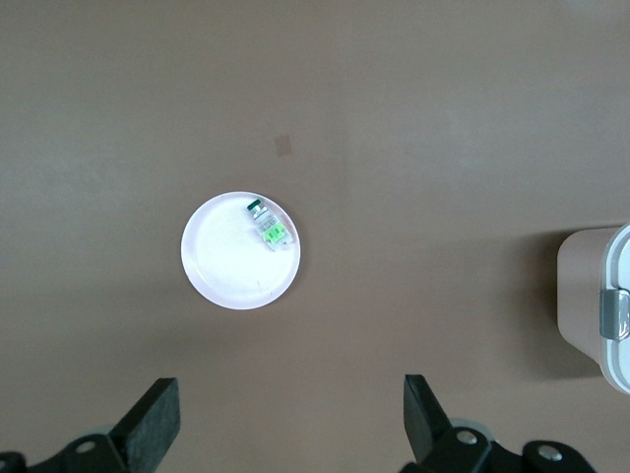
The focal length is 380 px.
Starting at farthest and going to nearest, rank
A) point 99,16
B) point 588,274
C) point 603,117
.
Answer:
point 603,117 → point 99,16 → point 588,274

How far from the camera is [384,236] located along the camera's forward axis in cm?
61.7

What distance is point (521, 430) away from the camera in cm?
65.8

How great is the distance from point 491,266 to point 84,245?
0.660 m

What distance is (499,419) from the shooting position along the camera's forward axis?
65.5 centimetres

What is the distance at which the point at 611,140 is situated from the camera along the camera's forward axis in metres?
0.613

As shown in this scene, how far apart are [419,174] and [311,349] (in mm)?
334

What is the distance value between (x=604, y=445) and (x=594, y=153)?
0.508 m

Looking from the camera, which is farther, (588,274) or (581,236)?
(581,236)

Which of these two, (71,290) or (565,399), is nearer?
(71,290)

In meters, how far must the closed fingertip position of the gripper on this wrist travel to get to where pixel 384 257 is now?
0.472

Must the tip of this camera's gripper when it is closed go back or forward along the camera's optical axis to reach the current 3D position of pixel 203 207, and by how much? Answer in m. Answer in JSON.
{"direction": "forward", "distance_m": 0.422}

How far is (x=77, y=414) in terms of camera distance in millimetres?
629

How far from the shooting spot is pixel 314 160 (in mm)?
601

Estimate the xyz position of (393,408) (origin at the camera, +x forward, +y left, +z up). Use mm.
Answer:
(647, -127, -285)

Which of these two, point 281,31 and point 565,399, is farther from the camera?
point 565,399

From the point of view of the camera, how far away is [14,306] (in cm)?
60.8

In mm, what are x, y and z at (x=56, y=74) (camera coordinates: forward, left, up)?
(574, 398, 253)

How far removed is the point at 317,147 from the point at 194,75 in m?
0.218

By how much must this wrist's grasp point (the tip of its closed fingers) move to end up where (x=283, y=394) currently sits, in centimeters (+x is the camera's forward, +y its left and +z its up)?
(47.3, 4.7, -19.5)

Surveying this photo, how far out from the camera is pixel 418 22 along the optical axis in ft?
1.920

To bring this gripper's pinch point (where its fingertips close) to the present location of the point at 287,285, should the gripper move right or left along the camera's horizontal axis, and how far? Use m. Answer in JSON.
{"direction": "left", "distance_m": 0.038}

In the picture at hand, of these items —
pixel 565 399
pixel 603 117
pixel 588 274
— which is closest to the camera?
pixel 588 274

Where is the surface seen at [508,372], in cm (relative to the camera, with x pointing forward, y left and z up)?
(64.7, -32.5, -22.6)

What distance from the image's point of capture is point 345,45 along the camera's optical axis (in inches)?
23.03

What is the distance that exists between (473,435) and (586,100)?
0.693 metres

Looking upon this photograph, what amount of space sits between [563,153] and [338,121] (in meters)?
0.370
